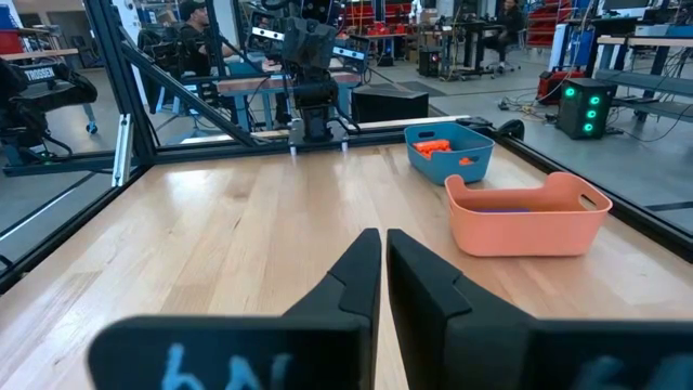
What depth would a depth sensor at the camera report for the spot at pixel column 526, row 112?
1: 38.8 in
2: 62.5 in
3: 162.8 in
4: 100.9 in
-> 3: 162.8 in
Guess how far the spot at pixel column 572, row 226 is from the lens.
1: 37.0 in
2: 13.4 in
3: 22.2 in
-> 2: 13.4 in
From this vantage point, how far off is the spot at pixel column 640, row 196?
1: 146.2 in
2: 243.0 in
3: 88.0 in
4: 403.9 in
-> 3: 88.0 in
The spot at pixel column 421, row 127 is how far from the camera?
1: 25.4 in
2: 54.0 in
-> 1: 25.4 in
